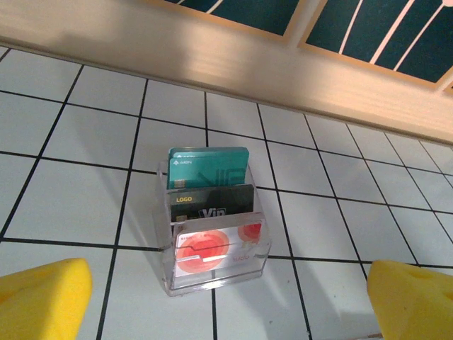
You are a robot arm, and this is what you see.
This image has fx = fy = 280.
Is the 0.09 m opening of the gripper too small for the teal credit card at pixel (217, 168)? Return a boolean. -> False
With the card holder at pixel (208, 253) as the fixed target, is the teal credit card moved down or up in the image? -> down
